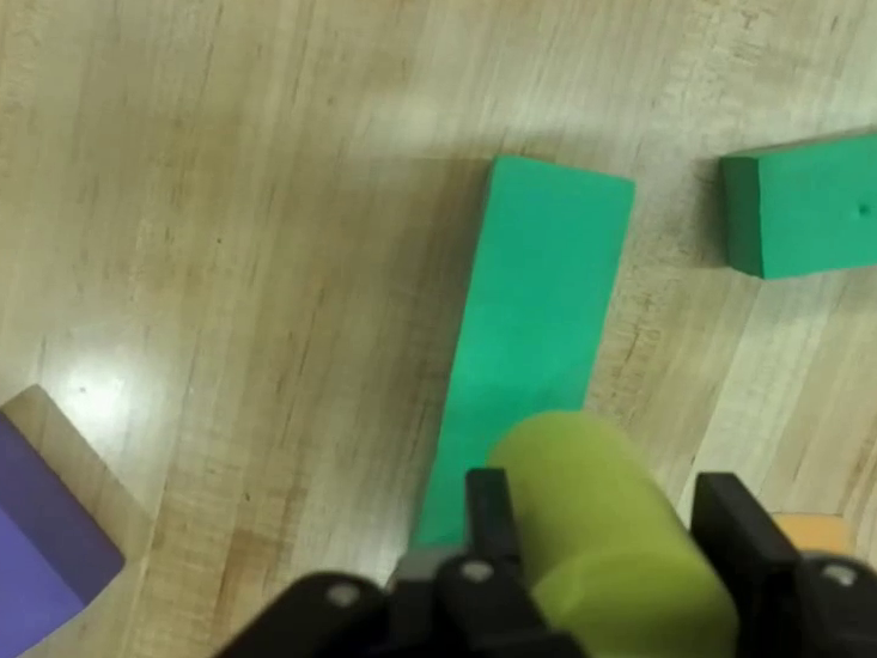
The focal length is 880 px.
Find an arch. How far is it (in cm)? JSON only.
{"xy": [534, 300], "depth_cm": 23.0}
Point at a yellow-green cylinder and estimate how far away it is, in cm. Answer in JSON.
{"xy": [602, 540], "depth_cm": 14.5}
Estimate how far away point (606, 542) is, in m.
0.144
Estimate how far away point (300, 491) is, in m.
0.329
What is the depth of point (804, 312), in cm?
30.4
